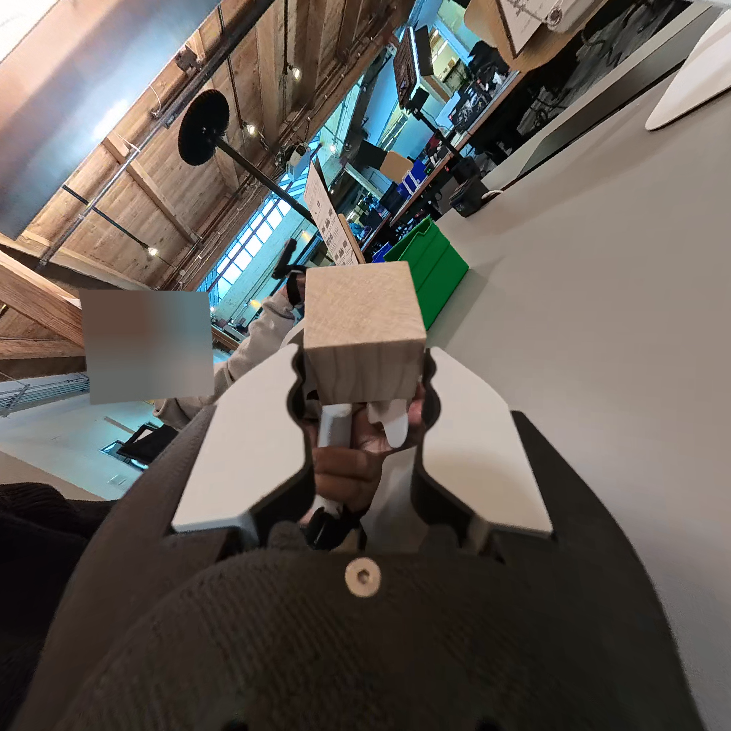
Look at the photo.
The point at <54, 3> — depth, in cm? 167.7cm
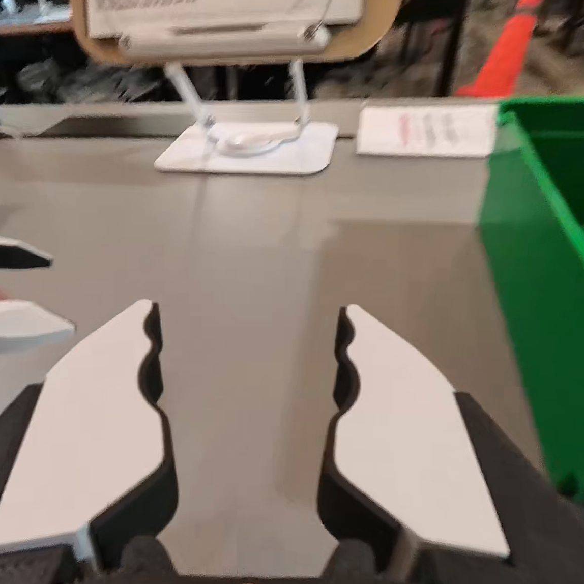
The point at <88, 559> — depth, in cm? 5.7cm
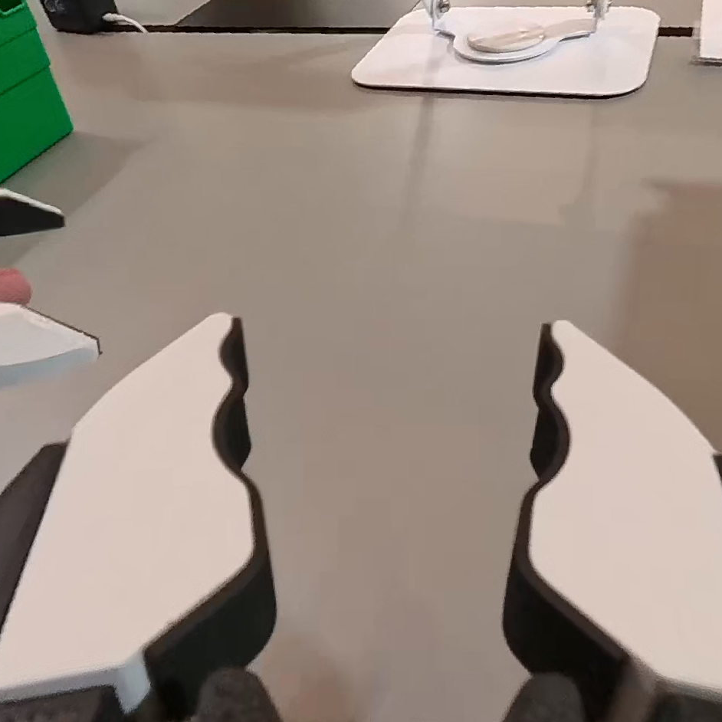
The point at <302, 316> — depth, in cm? 31.1cm
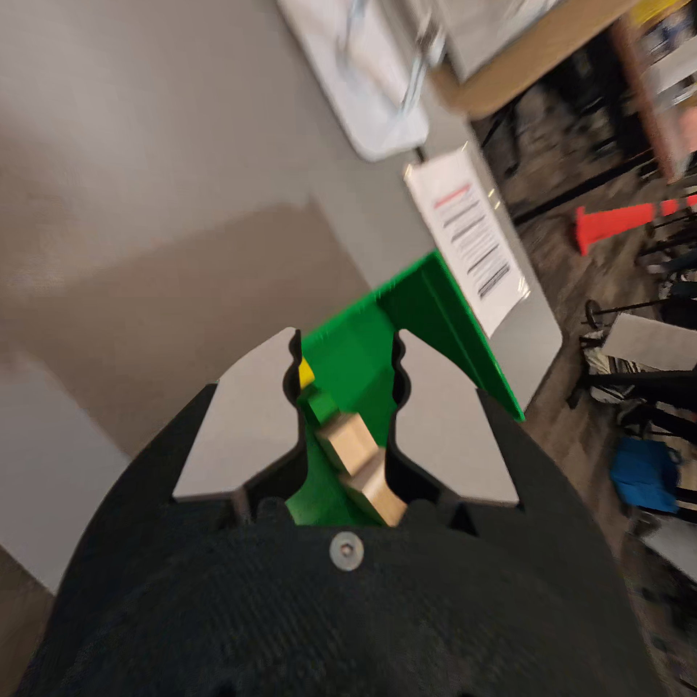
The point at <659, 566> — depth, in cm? 233.0cm
